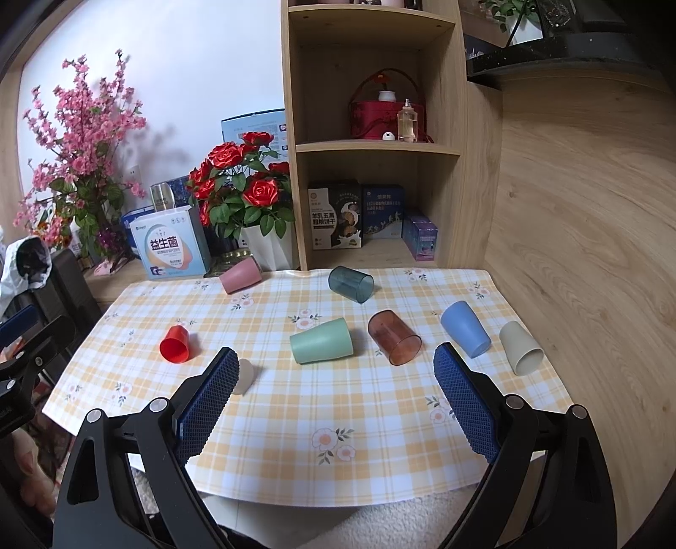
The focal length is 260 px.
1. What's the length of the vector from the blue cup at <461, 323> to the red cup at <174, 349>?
Around 23.4 inches
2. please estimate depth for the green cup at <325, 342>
Around 17.4 inches
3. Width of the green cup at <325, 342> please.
Around 2.5 inches
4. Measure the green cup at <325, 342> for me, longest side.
Around 4.1 inches
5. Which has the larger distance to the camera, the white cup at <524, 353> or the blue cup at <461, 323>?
The blue cup
